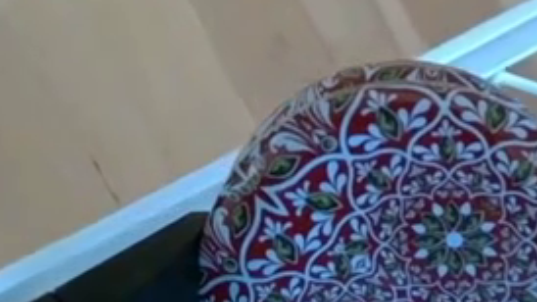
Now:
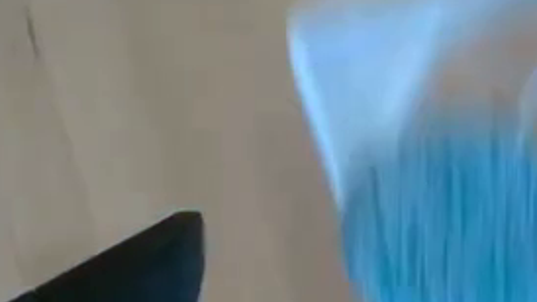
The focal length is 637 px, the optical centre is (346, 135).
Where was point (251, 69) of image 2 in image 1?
[8, 246]
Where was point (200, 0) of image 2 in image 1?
out of view
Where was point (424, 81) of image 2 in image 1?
out of view
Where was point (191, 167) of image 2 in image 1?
out of view
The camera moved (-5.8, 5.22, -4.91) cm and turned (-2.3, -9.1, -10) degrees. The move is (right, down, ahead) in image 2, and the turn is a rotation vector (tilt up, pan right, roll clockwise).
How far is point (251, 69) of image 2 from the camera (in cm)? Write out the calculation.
In image 1: (8, 246)
Lens distortion: small
Corrected for the turn = (8, 246) rotated by (2.3, 9.1, 10) degrees = (119, 166)
Shift in x = 119 − 251 = -132 px
Pixels from centre = 119 − 346 = -227 px
Depth = (focal length × move right − pixels from centre × move ahead) ÷ shift = (637 × (-5.8) − (-227) × (-4.91)) ÷ (-132) = (-3694.6 − 1114.57) ÷ (-132) = -4809.17 ÷ (-132) = 36.4 cm
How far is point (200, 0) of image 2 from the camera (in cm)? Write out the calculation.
In image 1: out of view, so can't triangulate
Estimated depth ≈ 36.0 cm
